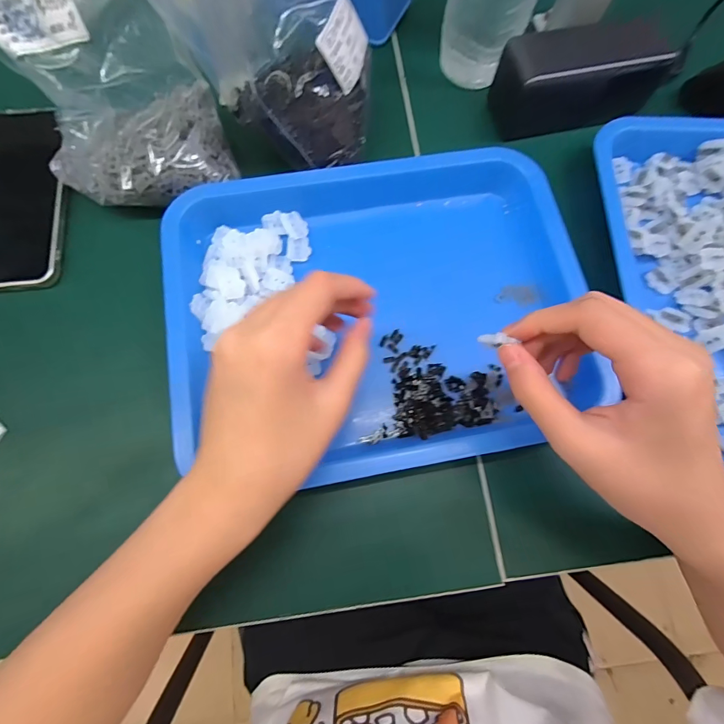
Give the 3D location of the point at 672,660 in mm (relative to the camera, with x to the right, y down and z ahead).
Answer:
(305, 294, 372)

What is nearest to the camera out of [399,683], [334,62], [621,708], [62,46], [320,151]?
[62,46]

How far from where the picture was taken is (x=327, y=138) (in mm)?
297

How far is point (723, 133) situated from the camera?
12.58 inches

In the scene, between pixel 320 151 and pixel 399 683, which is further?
pixel 399 683

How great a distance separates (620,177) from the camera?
331 mm

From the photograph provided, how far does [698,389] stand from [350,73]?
28.4 centimetres

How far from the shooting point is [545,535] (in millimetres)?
250

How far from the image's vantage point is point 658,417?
158 millimetres

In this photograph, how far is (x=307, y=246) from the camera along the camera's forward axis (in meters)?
0.304

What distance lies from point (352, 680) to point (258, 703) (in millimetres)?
128

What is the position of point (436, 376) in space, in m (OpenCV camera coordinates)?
(0.053, 0.011, 0.277)

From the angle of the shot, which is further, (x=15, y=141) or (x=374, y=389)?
(x=15, y=141)

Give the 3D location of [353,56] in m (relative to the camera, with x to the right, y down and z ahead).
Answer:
(-0.006, -0.209, 0.277)

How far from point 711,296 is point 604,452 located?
20.0cm

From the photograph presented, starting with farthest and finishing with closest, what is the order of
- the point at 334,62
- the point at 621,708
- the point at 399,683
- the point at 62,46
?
1. the point at 621,708
2. the point at 399,683
3. the point at 334,62
4. the point at 62,46

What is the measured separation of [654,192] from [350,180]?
0.781 ft

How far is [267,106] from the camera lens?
0.270 m

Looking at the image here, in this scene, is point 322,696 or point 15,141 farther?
point 322,696

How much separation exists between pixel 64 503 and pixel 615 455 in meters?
0.362

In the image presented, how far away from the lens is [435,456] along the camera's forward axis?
0.862 feet

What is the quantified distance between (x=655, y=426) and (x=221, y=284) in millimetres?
258

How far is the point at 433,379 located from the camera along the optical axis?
27.5 centimetres
